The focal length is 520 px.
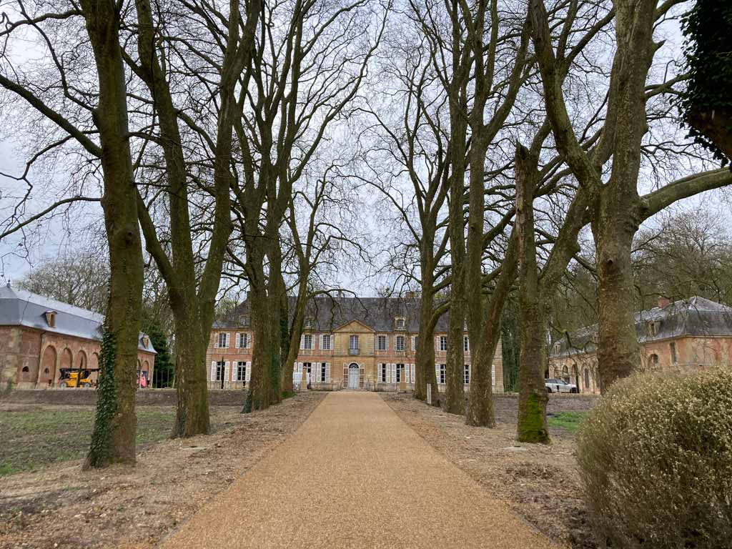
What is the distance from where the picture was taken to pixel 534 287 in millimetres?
9844

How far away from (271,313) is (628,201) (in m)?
15.0

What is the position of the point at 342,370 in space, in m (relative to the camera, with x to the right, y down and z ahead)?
(-2.42, 10.01, 53.78)

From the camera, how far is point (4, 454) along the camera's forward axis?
10.2 m

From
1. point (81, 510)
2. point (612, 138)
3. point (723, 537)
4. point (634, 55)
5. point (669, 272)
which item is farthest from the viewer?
point (669, 272)

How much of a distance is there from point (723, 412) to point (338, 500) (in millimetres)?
3701

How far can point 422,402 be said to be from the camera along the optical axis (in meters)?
24.2

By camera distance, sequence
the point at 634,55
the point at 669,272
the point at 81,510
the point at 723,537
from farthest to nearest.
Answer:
the point at 669,272, the point at 634,55, the point at 81,510, the point at 723,537

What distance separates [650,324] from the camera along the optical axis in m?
35.6

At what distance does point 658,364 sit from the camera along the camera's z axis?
4141 mm

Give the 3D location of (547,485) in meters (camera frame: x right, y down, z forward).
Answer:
(2.03, 2.36, 5.77)

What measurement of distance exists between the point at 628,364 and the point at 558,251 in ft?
13.9

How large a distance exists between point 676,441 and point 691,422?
0.14 m

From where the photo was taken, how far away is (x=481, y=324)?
1373 centimetres

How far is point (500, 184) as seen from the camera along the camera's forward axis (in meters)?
18.5

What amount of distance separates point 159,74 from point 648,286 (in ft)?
50.5

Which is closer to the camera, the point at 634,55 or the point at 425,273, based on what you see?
the point at 634,55

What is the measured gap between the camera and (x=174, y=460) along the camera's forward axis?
762cm

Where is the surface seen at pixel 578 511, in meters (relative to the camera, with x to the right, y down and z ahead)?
(1.91, 2.13, 4.63)

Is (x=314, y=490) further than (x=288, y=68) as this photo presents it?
No

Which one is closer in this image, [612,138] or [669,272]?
[612,138]

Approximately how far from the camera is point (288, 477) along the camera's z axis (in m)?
6.40

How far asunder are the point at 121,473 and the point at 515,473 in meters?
5.02
